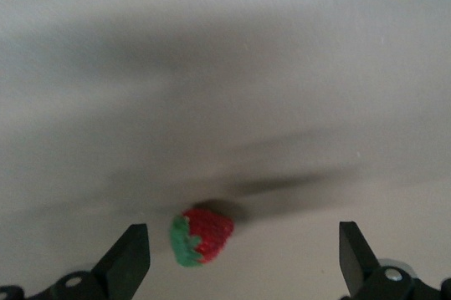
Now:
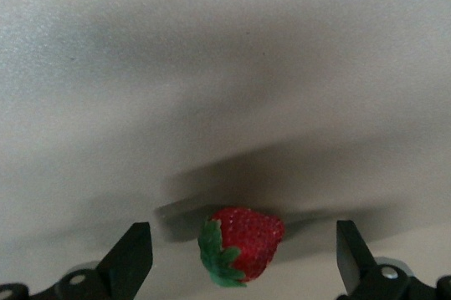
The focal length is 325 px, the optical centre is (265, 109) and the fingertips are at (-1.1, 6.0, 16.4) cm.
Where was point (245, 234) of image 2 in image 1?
[204, 227]
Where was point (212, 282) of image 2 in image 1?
[176, 262]
